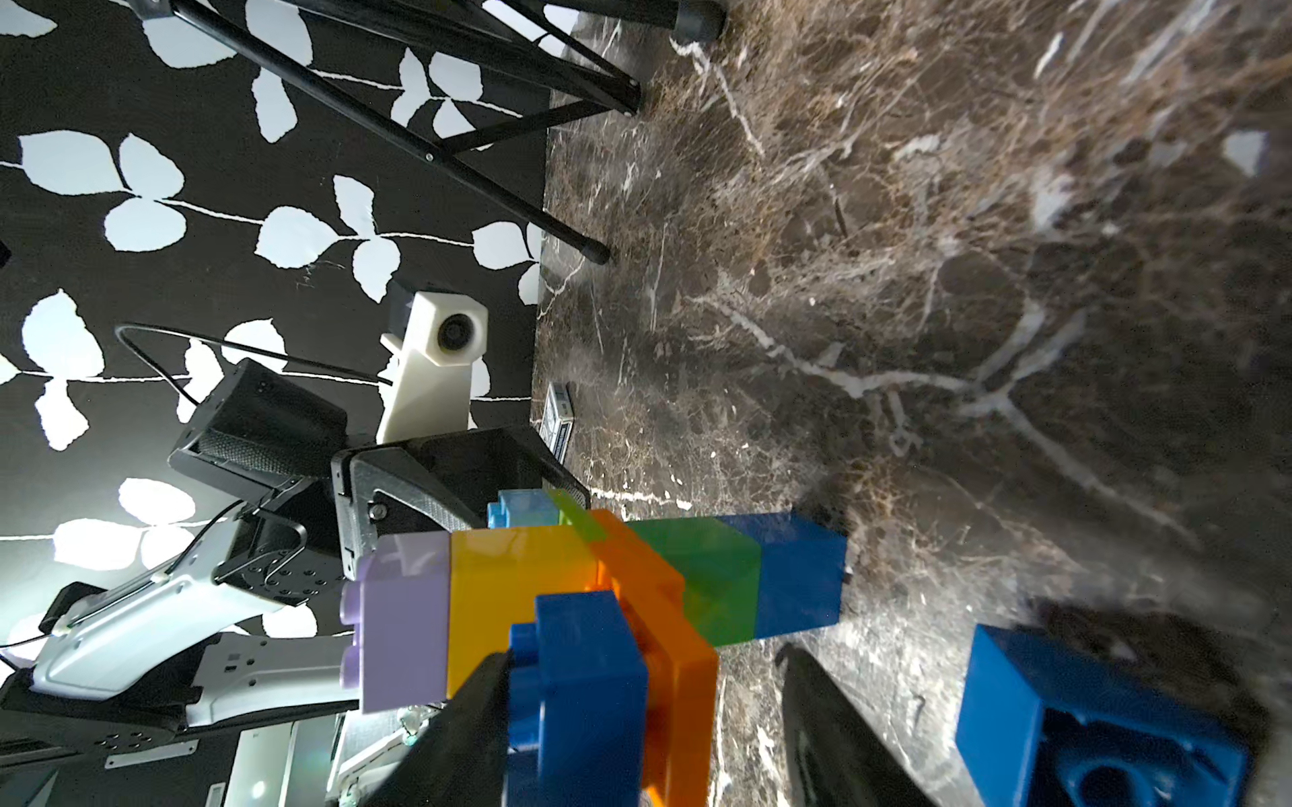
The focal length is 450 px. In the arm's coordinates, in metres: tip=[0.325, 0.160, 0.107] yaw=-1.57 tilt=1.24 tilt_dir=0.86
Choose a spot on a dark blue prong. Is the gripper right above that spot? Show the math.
Dark blue prong: pixel (581, 684)
Where the gripper would land: (942, 629)
Gap right in the picture ≈ 0.010 m (measured parallel to the ground, though from here the point appears left of the landing spot)
Gap up in the picture ≈ 0.003 m
Picture right, in the arm's axes = (cos(yaw), sin(yaw)) = (cos(-1.57), sin(-1.57)) = (0.001, -1.000)
Picture up, in the arm's axes = (-sin(yaw), cos(yaw)) = (1.000, 0.001)
Move = gap right × picture right + gap up × picture up = 0.010 × (0.001, -1.000) + 0.003 × (1.000, 0.001) = (0.003, -0.010) m
Goal = tip + move = (0.325, 0.160) + (0.003, -0.010) = (0.328, 0.150) m
Length of the move = √(0.003² + (-0.010)²) = 0.010 m
Lined up (within 0.02 m)? 0.010 < 0.02, so yes
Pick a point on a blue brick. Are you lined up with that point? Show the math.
Blue brick: pixel (1097, 727)
Where the gripper would land: (942, 629)
Gap right in the picture ≈ 0.039 m
Gap up in the picture ≈ -0.009 m
Picture right, in the arm's axes = (cos(yaw), sin(yaw)) = (cos(-1.57), sin(-1.57)) = (0.001, -1.000)
Picture up, in the arm's axes = (-sin(yaw), cos(yaw)) = (1.000, 0.001)
Move = gap right × picture right + gap up × picture up = 0.039 × (0.001, -1.000) + (-0.009) × (1.000, 0.001) = (-0.009, -0.039) m
Goal = tip + move = (0.325, 0.160) + (-0.009, -0.039) = (0.316, 0.121) m
Length of the move = √((-0.009)² + (-0.039)²) = 0.040 m
Lined up (within 0.02 m)? 0.040 ≥ 0.02, so no
